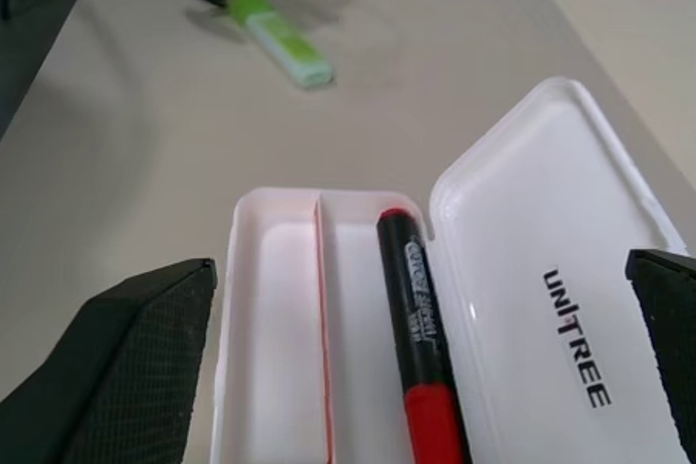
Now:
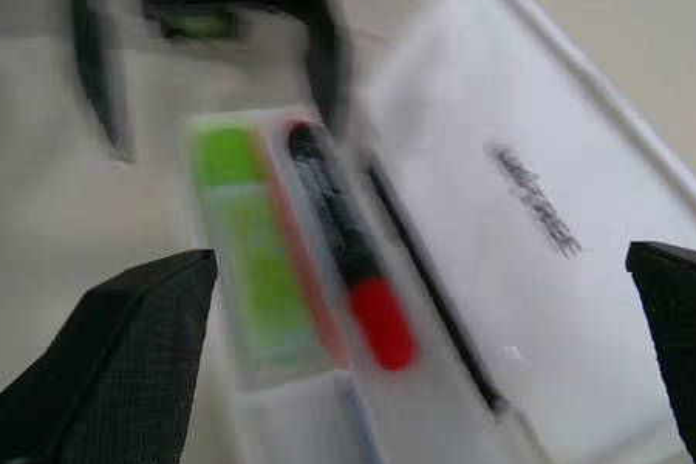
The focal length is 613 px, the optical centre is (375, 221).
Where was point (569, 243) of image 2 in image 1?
[598, 391]
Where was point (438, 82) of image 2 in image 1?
[509, 192]
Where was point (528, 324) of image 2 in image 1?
out of view
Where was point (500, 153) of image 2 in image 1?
[551, 280]
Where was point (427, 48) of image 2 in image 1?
[506, 155]
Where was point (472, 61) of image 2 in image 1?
[544, 176]
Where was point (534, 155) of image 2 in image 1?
[584, 290]
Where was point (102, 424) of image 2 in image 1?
on the gripper
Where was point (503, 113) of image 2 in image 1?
[563, 238]
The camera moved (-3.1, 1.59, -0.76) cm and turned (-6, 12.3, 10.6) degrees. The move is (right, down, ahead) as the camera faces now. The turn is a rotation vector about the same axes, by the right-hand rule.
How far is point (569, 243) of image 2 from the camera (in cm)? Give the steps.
Match in image 1: (598, 391)
Lens distortion: small
Corrected for the turn = (598, 391) rotated by (6, -12.3, -10.6) degrees = (475, 288)
Shift in x = 475 - 569 = -94 px
Pixels from centre = 475 - 375 = 100 px
Depth = (focal length * move right - pixels from centre * move ahead) / shift = (613 * (-3.1) - 100 * (-0.76)) / (-94) = (-1900.3 - (-76)) / (-94) = -1824.3 / (-94) = 19.4 cm
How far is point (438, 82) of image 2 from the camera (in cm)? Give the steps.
Match in image 1: (509, 192)
Lens distortion: small
Corrected for the turn = (509, 192) rotated by (6, -12.3, -10.6) degrees = (363, 117)
Shift in x = 363 - 438 = -75 px
Pixels from centre = 363 - 375 = -12 px
Depth = (focal length * move right - pixels from centre * move ahead) / shift = (613 * (-3.1) - (-12) * (-0.76)) / (-75) = (-1900.3 - 9.12) / (-75) = -1909.42 / (-75) = 25.5 cm
